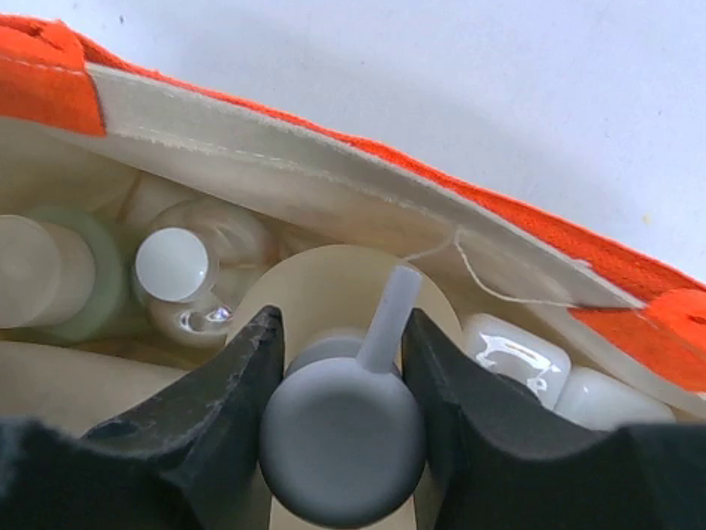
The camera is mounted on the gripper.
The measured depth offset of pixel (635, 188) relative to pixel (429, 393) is 0.296 m.
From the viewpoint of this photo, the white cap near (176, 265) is 0.230 m away.
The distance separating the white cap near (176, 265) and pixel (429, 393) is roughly 0.154 m.
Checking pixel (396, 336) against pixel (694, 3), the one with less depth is pixel (396, 336).
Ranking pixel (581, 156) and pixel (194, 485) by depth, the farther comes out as pixel (581, 156).
